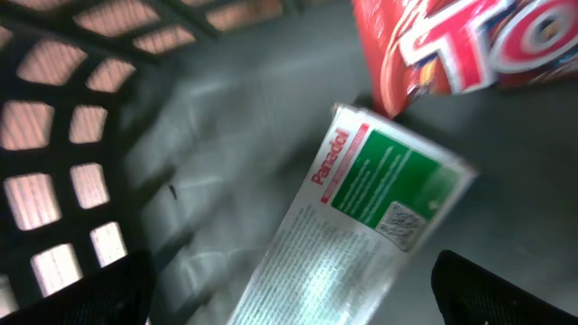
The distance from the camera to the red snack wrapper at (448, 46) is 9.6 cm.
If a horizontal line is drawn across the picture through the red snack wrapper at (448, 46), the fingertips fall below it.
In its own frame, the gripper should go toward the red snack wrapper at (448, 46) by 5.3 cm right and 6.4 cm up.
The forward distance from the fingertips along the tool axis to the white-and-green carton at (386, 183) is 2.3 cm.
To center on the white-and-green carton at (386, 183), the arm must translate right.
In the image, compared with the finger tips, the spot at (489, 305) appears lower.
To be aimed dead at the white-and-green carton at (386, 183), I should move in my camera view up.
